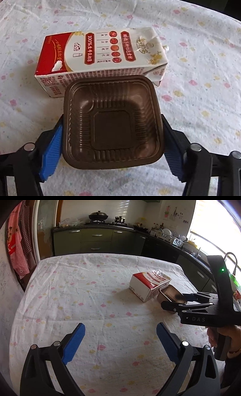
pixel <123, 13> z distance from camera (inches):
8.0
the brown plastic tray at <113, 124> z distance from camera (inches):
4.7
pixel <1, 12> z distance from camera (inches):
8.7
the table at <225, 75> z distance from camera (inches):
6.2
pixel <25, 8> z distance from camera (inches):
8.6
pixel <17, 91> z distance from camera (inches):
5.7
